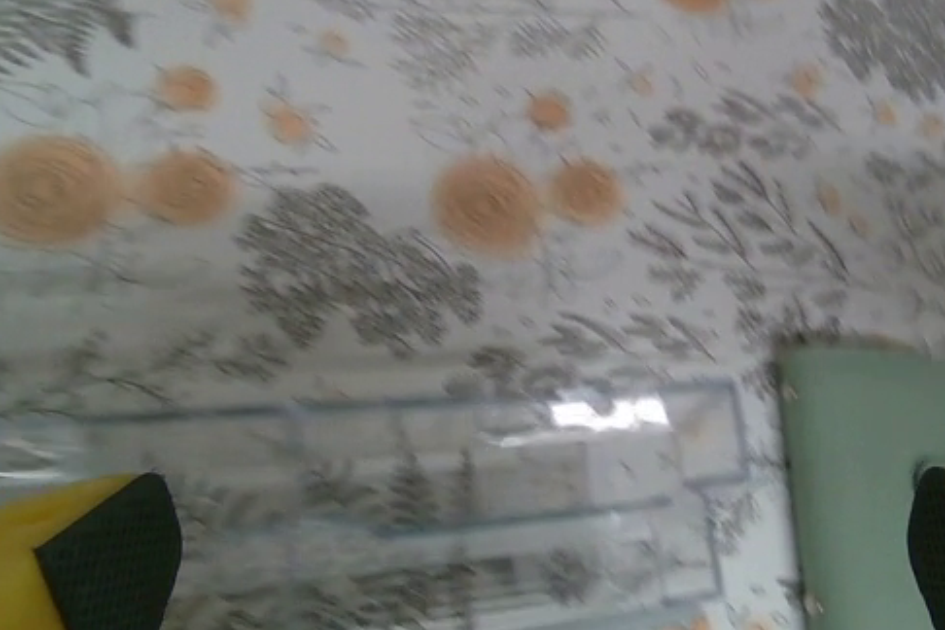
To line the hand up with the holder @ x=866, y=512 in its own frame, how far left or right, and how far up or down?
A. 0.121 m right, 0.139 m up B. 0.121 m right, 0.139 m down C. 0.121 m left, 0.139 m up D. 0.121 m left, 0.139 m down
B. 0.121 m right, 0.139 m down
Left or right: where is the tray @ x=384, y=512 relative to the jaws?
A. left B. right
A. left
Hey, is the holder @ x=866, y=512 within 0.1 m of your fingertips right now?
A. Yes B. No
B. No
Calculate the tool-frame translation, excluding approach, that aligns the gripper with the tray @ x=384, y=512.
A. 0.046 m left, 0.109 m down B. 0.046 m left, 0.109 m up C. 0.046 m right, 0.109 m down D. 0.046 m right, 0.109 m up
A. 0.046 m left, 0.109 m down
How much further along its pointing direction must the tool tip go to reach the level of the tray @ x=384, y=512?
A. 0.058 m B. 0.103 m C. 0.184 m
B. 0.103 m
